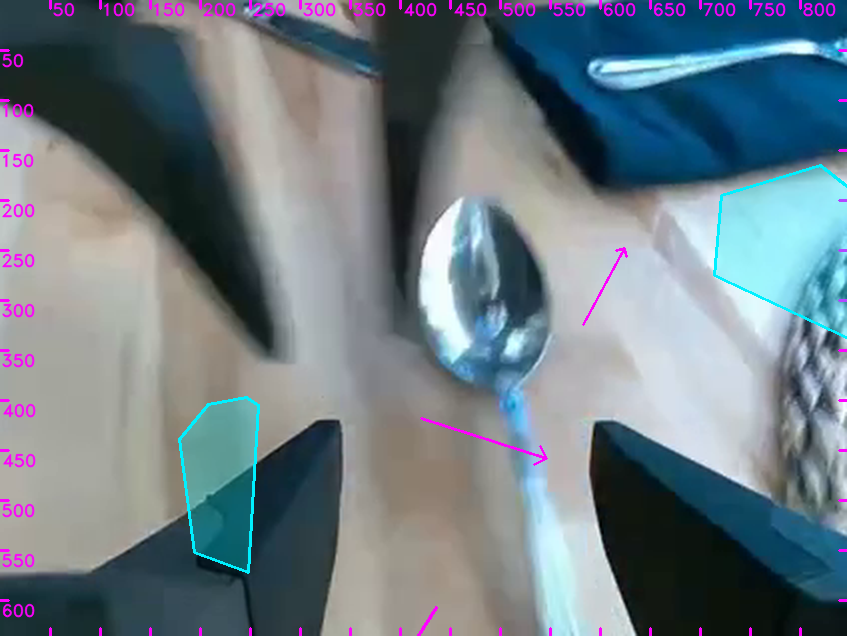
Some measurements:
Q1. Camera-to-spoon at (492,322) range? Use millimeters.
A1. 178 mm

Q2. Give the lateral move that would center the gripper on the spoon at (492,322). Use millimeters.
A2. Right 9 mm

